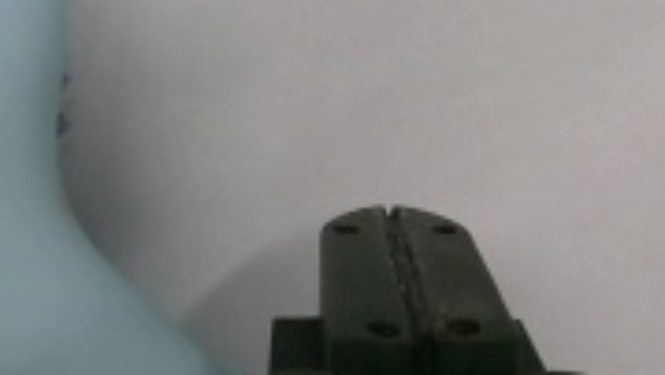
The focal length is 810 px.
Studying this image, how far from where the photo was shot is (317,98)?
12.6 cm

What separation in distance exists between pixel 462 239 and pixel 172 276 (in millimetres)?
45

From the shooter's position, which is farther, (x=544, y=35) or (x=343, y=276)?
(x=544, y=35)

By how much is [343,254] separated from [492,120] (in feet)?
0.15

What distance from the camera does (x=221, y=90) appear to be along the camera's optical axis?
126mm

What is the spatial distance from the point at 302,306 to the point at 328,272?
0.095 feet

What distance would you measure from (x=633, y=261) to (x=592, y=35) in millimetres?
37

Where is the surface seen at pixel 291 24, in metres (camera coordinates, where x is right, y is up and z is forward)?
(-0.006, 0.025, 0.130)

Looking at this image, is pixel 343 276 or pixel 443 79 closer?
pixel 343 276

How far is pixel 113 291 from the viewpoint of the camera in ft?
0.28

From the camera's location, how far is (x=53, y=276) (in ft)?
0.30

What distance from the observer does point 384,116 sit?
4.95 inches

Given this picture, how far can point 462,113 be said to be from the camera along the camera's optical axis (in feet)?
0.41

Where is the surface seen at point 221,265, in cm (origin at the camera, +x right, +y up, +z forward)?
(-1.6, -1.2, 11.8)

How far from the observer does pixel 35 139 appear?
8.9cm

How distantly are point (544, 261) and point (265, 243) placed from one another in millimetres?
42

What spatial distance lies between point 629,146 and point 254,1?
0.06m

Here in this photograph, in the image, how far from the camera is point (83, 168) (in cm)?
12.2

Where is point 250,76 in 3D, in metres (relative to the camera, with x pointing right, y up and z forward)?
(-0.013, 0.017, 0.127)

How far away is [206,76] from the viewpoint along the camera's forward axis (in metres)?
0.13
